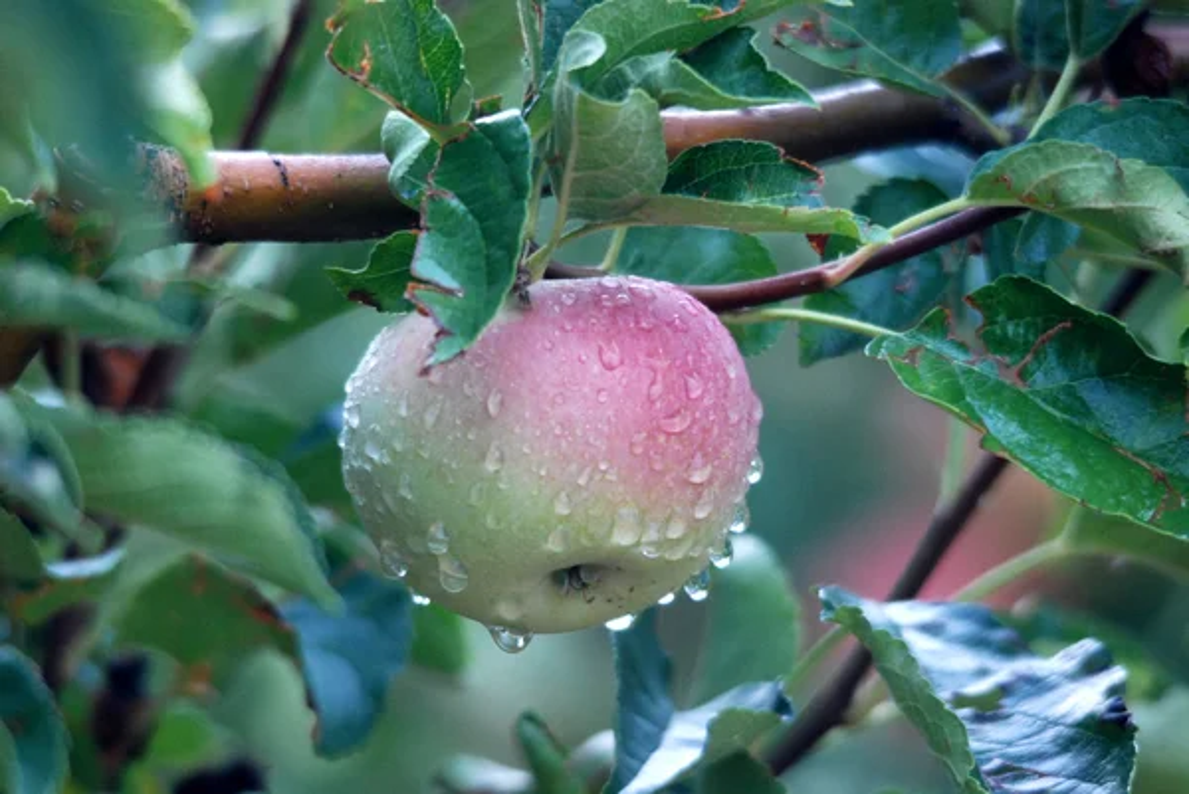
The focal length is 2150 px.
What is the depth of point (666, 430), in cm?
38.0
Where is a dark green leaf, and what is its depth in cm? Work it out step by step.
Pixel: (197, 496)
Opposite edges: (38, 408), (335, 598)
Size in pixels = sqrt((335 - 38)^2 + (598 - 408)^2) = 353 px
True size ≈ 6.1 cm
Distance from the camera = focal length * true size / size in pixels = 2150 * 6.1 / 353 = 37.2 cm
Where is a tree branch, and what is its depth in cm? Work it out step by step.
Pixel: (914, 579)
Opposite edges: (775, 773), (1136, 270)
Size in pixels = sqrt((1136 - 775)^2 + (773 - 270)^2) = 619 px
True size ≈ 14.9 cm
Distance from the camera = focal length * true size / size in pixels = 2150 * 14.9 / 619 = 51.8 cm
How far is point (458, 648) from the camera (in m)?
0.608
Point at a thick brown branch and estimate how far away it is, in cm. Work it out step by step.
Pixel: (377, 212)
Opposite edges: (157, 200), (1025, 76)
Size in pixels = sqrt((1025 - 157)^2 + (200 - 76)^2) = 877 px
True size ≈ 16.6 cm
Distance from the camera = focal length * true size / size in pixels = 2150 * 16.6 / 877 = 40.7 cm
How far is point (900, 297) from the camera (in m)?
0.473
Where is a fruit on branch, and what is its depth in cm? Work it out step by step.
Pixel: (555, 456)
Opposite edges: (357, 499), (757, 408)
Size in pixels = sqrt((757 - 357)^2 + (499 - 408)^2) = 410 px
True size ≈ 7.3 cm
Distance from the camera = focal length * true size / size in pixels = 2150 * 7.3 / 410 = 38.3 cm
